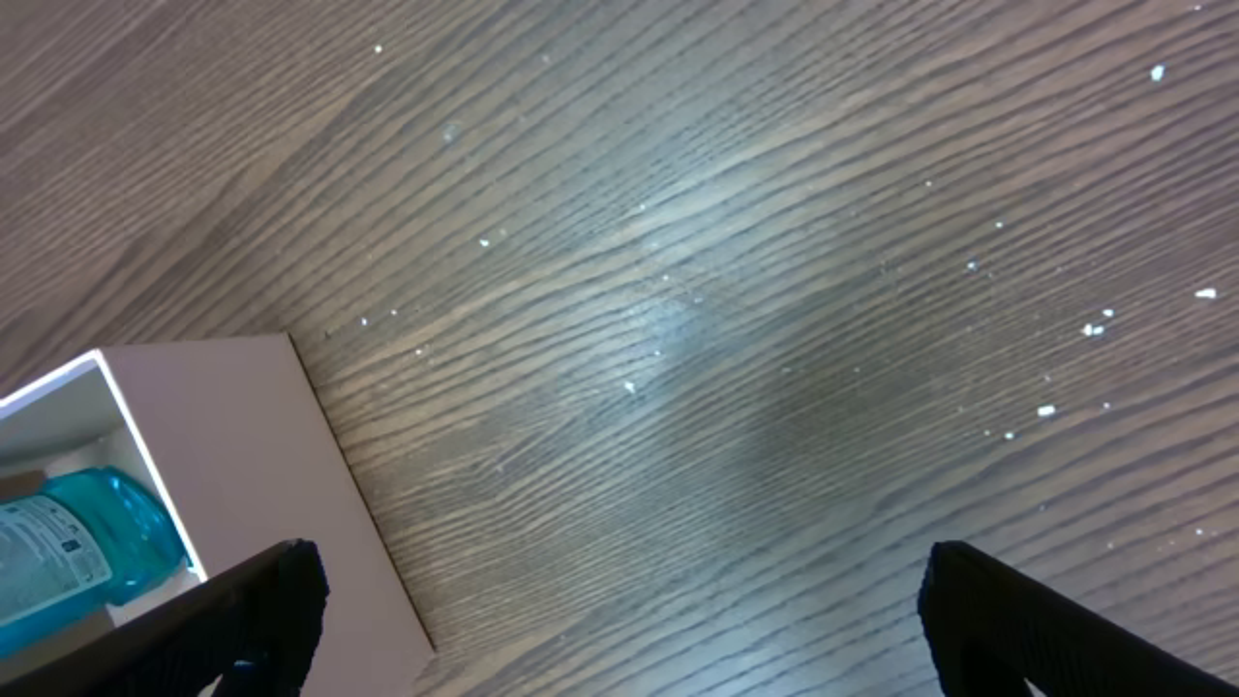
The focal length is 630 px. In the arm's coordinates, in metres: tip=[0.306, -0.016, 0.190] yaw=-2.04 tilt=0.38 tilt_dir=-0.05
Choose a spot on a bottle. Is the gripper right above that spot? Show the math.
Bottle: at (91, 548)
Spot straight below the gripper: (685, 386)
Offset right in the image: about -0.291 m
Offset up in the image: about -0.087 m
Image right, in the arm's axes = (cos(yaw), sin(yaw)) = (cos(-2.04), sin(-2.04)) = (-0.452, -0.892)
Image up, in the arm's axes = (-sin(yaw), cos(yaw)) = (0.892, -0.452)
Move = offset right * image right + offset up * image up = -0.291 * (-0.452, -0.892) + (-0.087) * (0.892, -0.452) = (0.054, 0.299) m
Goal = tip + move = (0.306, -0.016) + (0.054, 0.299) = (0.360, 0.283) m
Distance to move = sqrt(0.054^2 + 0.299^2) = 0.304 m
Lined up (within 0.02 m)? 0.304 >= 0.02, so no
